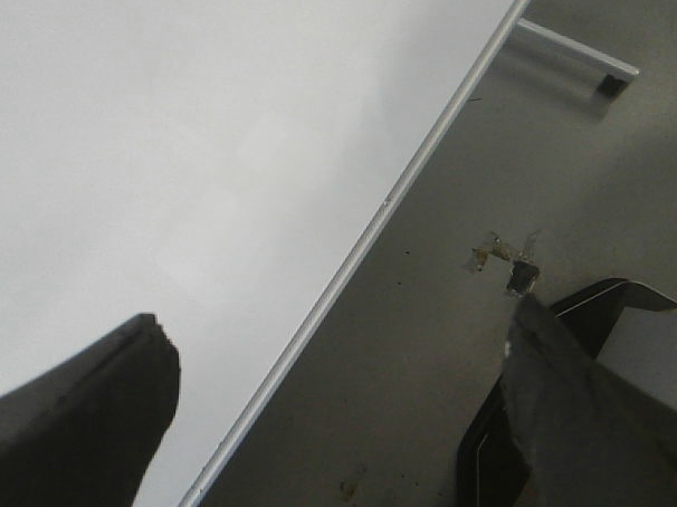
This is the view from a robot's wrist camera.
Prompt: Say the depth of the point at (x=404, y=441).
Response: about 104.5 centimetres

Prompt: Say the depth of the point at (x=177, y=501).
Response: about 43.3 centimetres

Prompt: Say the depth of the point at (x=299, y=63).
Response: about 37.0 centimetres

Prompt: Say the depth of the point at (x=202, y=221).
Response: about 36.2 centimetres

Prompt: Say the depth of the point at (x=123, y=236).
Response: about 33.1 centimetres

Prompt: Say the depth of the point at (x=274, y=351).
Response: about 44.2 centimetres

